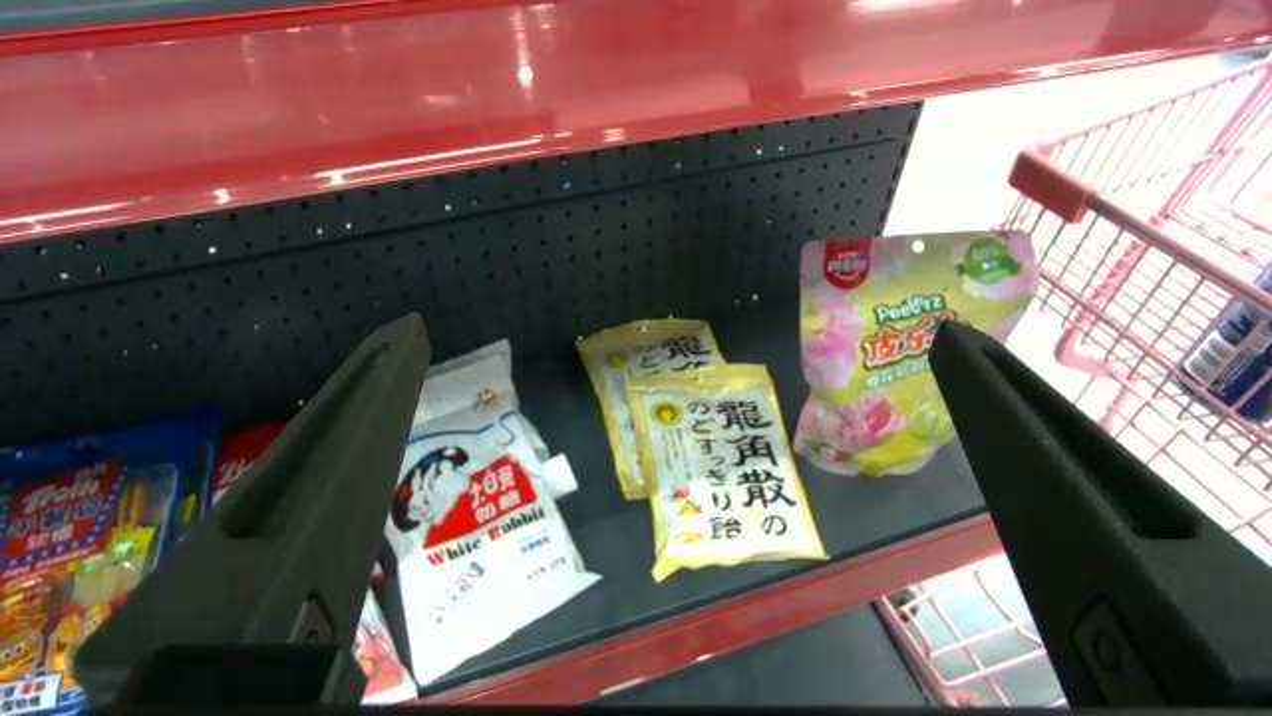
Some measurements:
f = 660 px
To pass between the blue can at <1229, 378> and the yellow packet at <726, 490> without going around either, which side of the blue can at <1229, 378> should the fingers skim past, left or right?
A: left
B: right

A

Moving the blue can at <1229, 378> only sideways to close the gap with the yellow packet at <726, 490>, does it go left or right?
A: right
B: left

B

